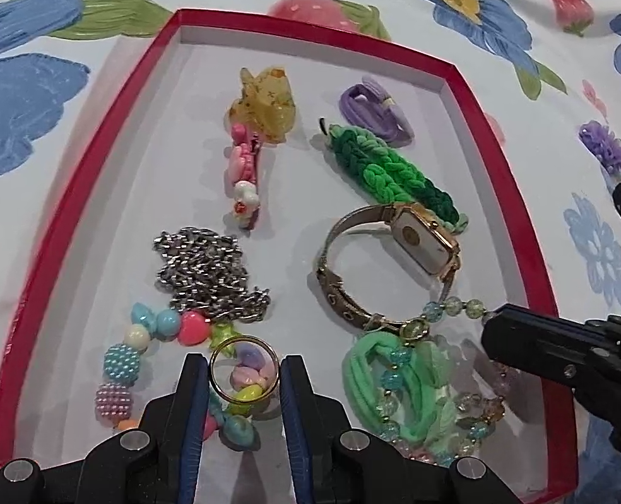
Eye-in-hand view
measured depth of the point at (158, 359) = 12.5 cm
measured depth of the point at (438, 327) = 15.5 cm
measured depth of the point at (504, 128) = 29.5 cm
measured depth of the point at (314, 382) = 13.9 cm
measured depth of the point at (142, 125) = 18.2 cm
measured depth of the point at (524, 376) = 15.4 cm
